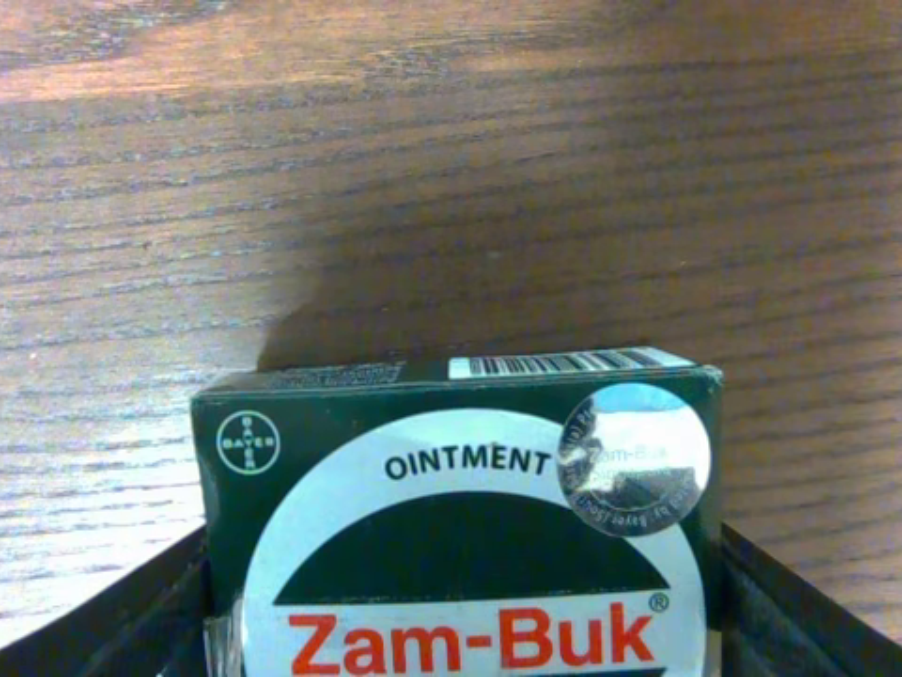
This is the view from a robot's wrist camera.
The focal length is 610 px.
Which way, and how far, should the hand shift sideways to be centered on the Zam-Buk ointment box at (451,469)? left 0.001m
From this vantage point, how far off is the Zam-Buk ointment box at (451,469)? 0.069m
In camera terms, does the TCP go up or down to point at the Zam-Buk ointment box at (451,469)? up
